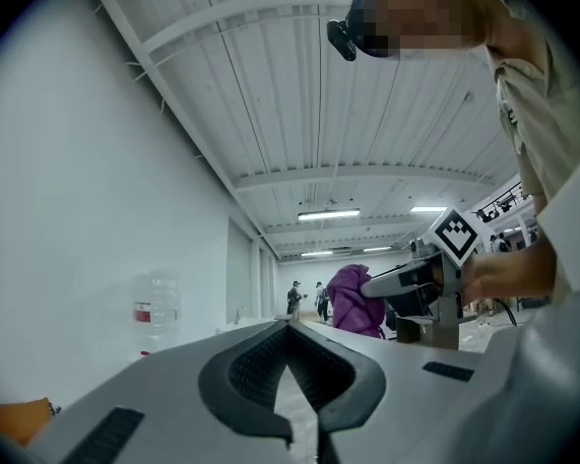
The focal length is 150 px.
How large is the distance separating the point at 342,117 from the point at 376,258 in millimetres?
4500

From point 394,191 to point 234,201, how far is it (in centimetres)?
318.8

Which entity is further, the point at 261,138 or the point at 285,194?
the point at 285,194

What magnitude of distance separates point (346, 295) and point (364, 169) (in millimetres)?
2461

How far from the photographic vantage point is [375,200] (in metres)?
3.11

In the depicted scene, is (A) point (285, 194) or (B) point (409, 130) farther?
(A) point (285, 194)

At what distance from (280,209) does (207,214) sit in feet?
5.78

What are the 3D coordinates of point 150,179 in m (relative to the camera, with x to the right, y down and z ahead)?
(-1.104, -0.445, 0.940)

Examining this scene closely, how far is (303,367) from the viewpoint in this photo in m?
0.07

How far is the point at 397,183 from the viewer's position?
2.54 m

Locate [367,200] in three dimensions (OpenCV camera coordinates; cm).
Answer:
(166.2, -69.5, 310.4)

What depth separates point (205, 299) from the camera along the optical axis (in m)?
1.48

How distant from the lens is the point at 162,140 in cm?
103.7

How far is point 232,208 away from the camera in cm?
260.5

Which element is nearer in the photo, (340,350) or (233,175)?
(340,350)

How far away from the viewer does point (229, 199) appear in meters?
2.50

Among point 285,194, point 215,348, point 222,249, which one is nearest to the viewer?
point 215,348

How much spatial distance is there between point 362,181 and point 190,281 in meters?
2.93

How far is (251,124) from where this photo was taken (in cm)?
152.3

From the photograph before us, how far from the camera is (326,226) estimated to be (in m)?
3.91

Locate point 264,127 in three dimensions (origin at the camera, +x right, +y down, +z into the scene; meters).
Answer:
(-0.284, -1.214, 1.583)

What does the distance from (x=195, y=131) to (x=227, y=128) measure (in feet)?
1.23

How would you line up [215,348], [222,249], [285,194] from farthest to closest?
1. [285,194]
2. [222,249]
3. [215,348]
